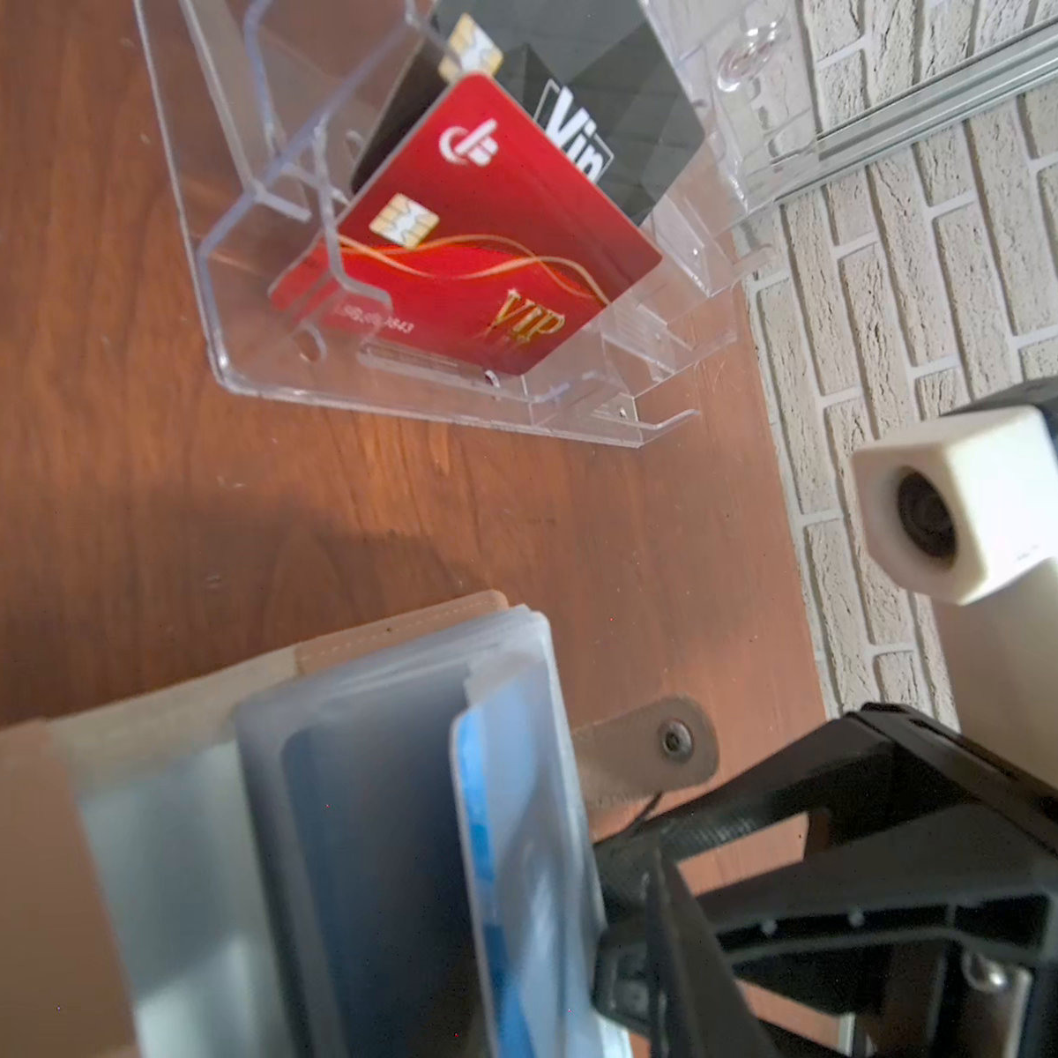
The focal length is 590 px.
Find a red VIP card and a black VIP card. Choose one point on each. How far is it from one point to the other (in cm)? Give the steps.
Red VIP card: pixel (500, 251), depth ≈ 12.3 cm
Black VIP card: pixel (577, 56), depth ≈ 10.6 cm
Gap across the image ≈ 3.0 cm
Depth gap = 12.3 - 10.6 = 1.7 cm
Total distance = √(gap across the image² + depth gap²) = √(3.0² + 1.7²) = 3.4 cm
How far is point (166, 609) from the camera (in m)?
0.087
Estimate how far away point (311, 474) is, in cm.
11.3
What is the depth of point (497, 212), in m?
0.113
